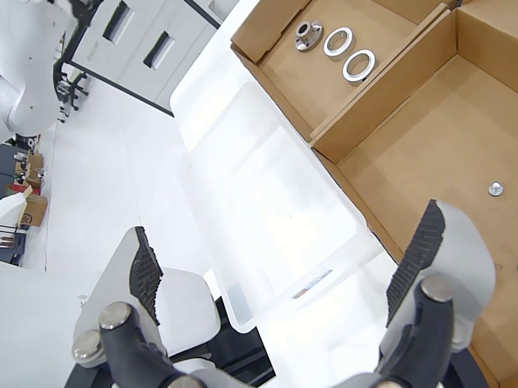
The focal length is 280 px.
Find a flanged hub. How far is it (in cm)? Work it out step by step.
Location: (303, 35)
Edge pixels: (308, 50), (310, 21)
Size in the image = sqrt((310 - 308)**2 + (50 - 21)**2) = 29 px
Real size ~ 5.0 cm
Distance from the camera = focal length * real size / size in the image = 280 * 5.0 / 29 = 48.3 cm
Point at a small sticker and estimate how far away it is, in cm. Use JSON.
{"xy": [312, 283], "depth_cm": 32.5}
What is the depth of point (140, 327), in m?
0.080
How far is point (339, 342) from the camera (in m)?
0.344
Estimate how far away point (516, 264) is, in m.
0.254
